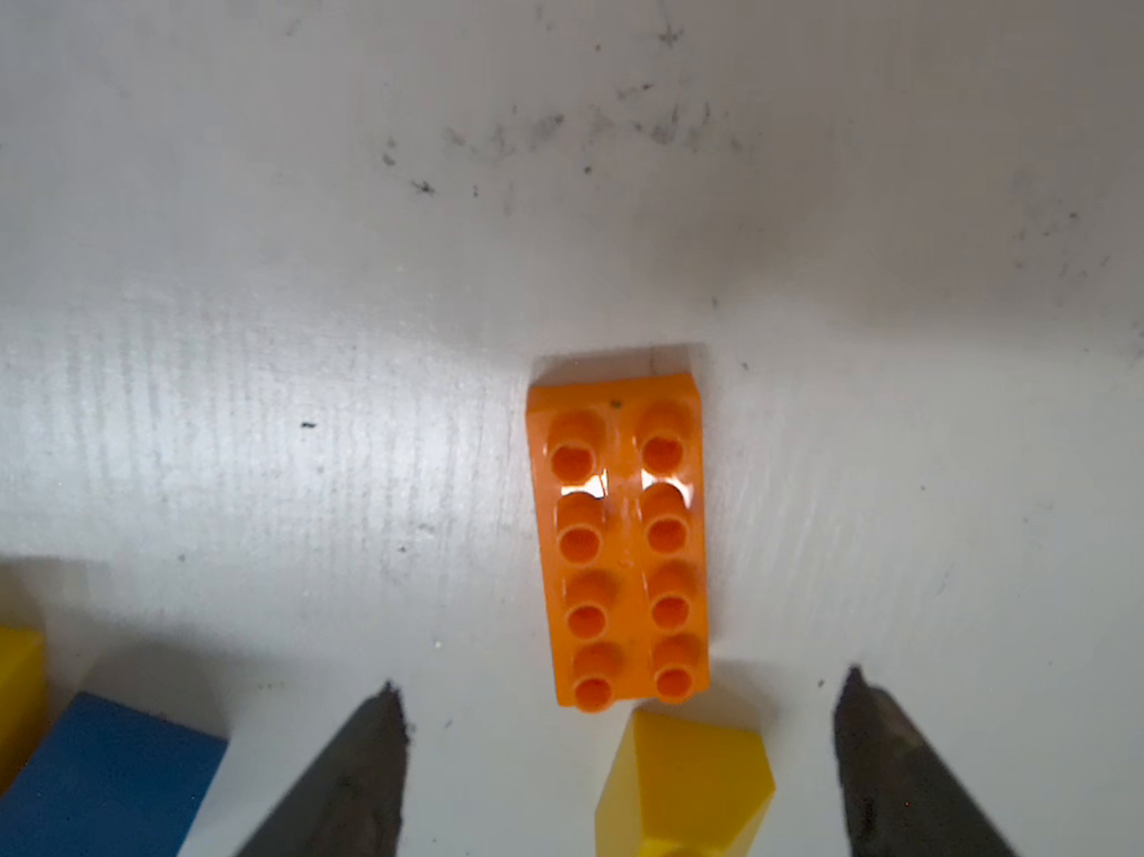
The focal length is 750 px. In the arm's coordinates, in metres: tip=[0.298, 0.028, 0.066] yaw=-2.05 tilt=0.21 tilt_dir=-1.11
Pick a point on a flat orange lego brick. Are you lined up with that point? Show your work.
Flat orange lego brick: pixel (618, 540)
Where the gripper would land: (582, 538)
Error right in the picture ~ 0.007 m
Error up in the picture ~ -0.003 m
Picture right, in the arm's axes = (cos(yaw), sin(yaw)) = (cos(-2.05), sin(-2.05)) = (-0.461, -0.887)
Picture up, in the arm's axes = (-sin(yaw), cos(yaw)) = (0.887, -0.461)
Move = error right * picture right + error up * picture up = 0.007 * (-0.461, -0.887) + (-0.003) * (0.887, -0.461) = (-0.006, -0.005) m
Goal = tip + move = (0.298, 0.028) + (-0.006, -0.005) = (0.292, 0.023) m
Length of the move = sqrt((-0.006)**2 + (-0.005)**2) = 0.008 m
Lined up (within 0.02 m)? 0.008 < 0.02, so yes
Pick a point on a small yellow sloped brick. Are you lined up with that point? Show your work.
Small yellow sloped brick: pixel (684, 819)
Where the gripper would land: (582, 538)
Error right in the picture ~ 0.021 m
Error up in the picture ~ -0.059 m
Picture right, in the arm's axes = (cos(yaw), sin(yaw)) = (cos(-2.05), sin(-2.05)) = (-0.461, -0.887)
Picture up, in the arm's axes = (-sin(yaw), cos(yaw)) = (0.887, -0.461)
Move = error right * picture right + error up * picture up = 0.021 * (-0.461, -0.887) + (-0.059) * (0.887, -0.461) = (-0.062, 0.009) m
Goal = tip + move = (0.298, 0.028) + (-0.062, 0.009) = (0.236, 0.037) m
Length of the move = sqrt((-0.062)**2 + 0.009**2) = 0.063 m
Lined up (within 0.02 m)? 0.063 >= 0.02, so no
